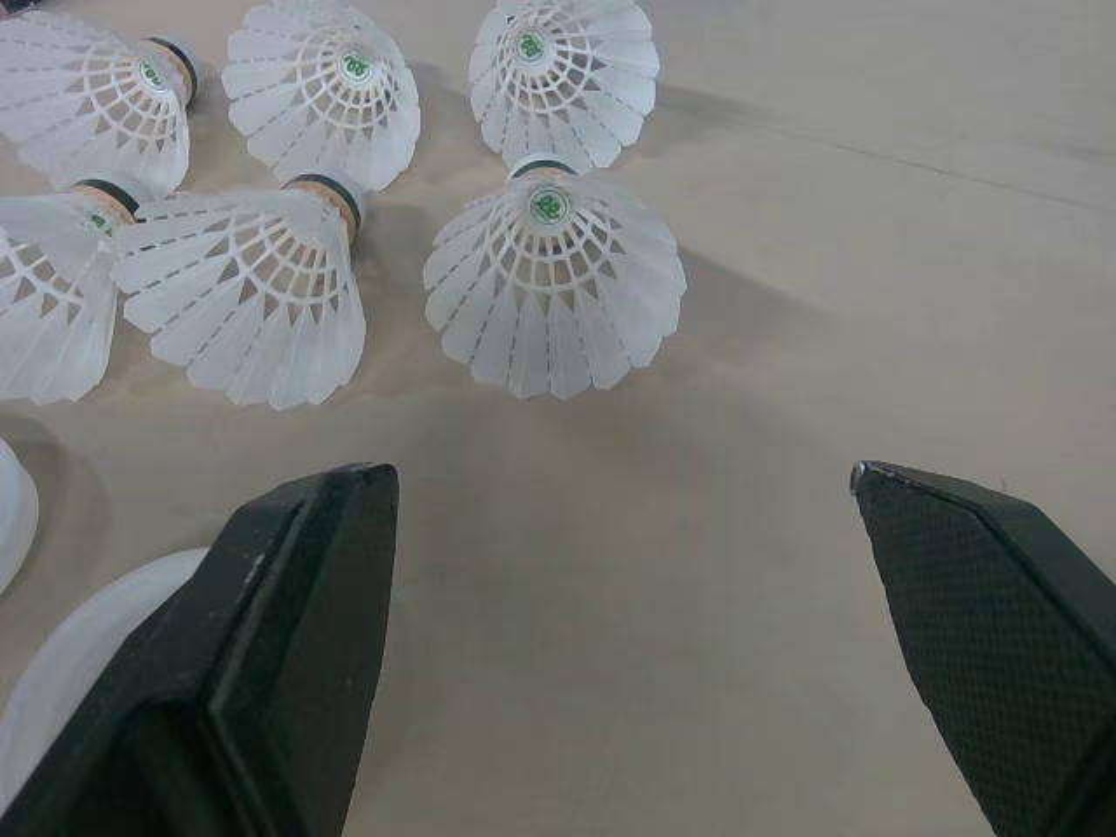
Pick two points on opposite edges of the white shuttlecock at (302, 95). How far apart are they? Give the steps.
Physical span ≈ 6.5 cm
Edges: (229, 95), (417, 95)
Apparent span = 417 - 229 = 188 px
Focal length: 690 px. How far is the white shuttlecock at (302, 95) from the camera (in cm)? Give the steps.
Distance = focal length · physical span / apparent span = 690 · 6.5 / 188 = 23.9 cm
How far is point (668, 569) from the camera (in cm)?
14.4
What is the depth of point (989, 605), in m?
0.070
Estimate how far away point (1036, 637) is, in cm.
6.4
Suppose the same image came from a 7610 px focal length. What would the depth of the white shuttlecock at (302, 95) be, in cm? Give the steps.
Distance = focal length · physical span / apparent span = 7610 · 6.5 / 188 = 263.1 cm
